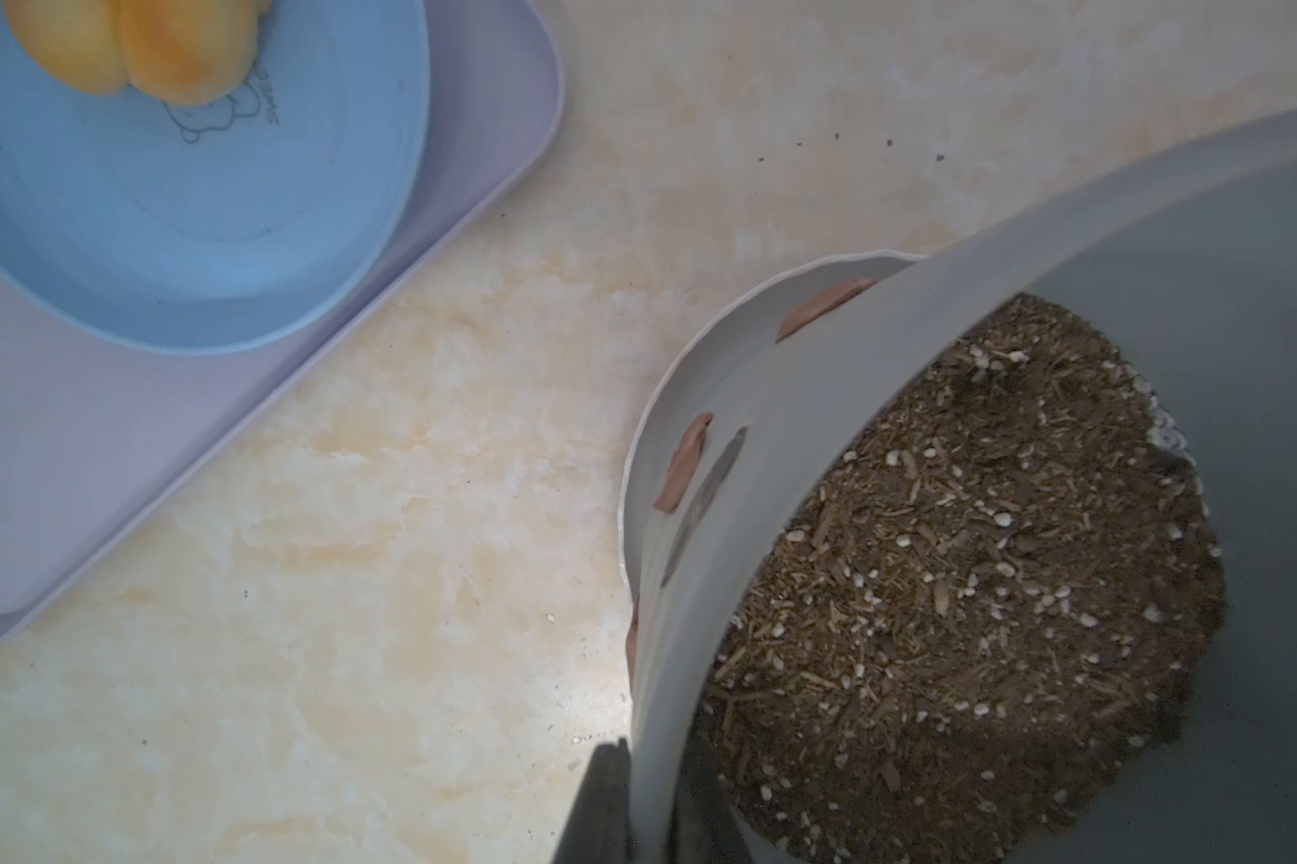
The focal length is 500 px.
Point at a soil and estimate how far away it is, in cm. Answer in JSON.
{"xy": [977, 619], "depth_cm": 13.5}
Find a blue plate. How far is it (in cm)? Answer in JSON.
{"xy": [188, 228], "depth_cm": 20.6}
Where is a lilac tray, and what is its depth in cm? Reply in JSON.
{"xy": [59, 430], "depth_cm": 22.3}
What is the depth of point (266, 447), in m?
0.226
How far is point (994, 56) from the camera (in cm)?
20.2
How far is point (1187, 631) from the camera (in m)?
0.135
